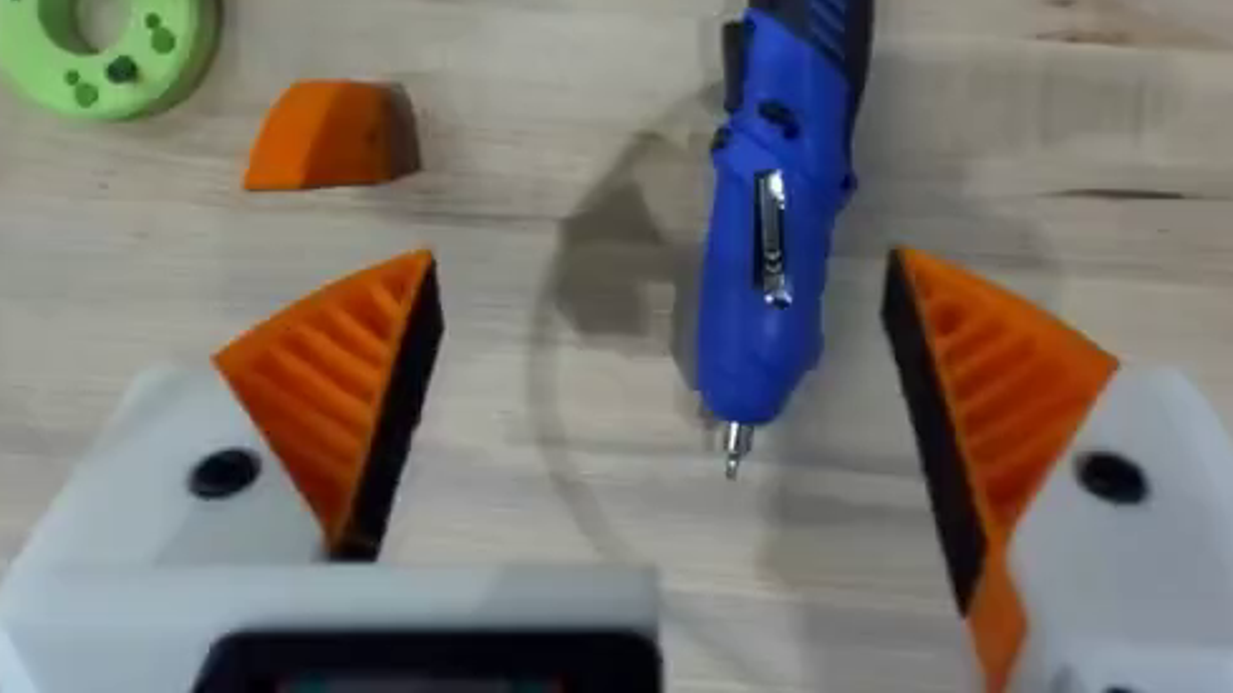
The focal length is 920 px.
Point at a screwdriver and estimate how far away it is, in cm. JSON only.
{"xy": [785, 165], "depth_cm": 32.9}
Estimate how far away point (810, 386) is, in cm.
37.6
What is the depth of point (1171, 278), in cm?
36.4
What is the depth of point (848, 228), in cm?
37.0
